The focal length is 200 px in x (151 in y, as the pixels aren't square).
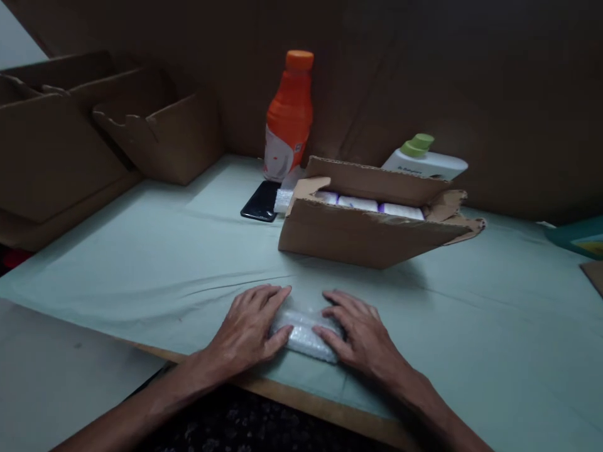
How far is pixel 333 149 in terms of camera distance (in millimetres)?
496

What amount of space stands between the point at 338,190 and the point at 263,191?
0.677ft

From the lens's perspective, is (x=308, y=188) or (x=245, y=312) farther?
(x=308, y=188)

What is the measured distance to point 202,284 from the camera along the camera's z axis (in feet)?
1.05

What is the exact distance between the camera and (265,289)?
298mm

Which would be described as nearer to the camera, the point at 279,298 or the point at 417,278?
the point at 279,298

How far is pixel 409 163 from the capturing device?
0.43m

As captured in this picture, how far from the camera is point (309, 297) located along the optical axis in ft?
1.10

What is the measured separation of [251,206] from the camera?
0.44 metres

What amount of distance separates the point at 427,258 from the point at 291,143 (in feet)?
1.40

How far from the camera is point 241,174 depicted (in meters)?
0.52

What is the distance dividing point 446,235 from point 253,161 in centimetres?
51.2

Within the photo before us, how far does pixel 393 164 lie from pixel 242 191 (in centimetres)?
34.0

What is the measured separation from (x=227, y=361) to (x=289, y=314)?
0.11 m

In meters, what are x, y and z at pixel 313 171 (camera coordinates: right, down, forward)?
(0.017, -0.112, 0.313)

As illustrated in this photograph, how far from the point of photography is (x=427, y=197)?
34.2 centimetres

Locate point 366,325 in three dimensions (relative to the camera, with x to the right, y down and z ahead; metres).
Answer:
(0.081, 0.168, 0.264)

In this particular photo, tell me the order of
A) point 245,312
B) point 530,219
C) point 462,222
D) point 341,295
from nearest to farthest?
point 245,312, point 462,222, point 341,295, point 530,219

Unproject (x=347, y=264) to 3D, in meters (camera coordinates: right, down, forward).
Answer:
(0.089, 0.100, 0.403)

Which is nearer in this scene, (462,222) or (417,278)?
(462,222)

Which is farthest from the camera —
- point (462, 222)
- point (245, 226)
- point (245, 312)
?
point (245, 226)

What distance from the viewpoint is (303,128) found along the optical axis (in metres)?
0.39

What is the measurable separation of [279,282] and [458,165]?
1.503 ft
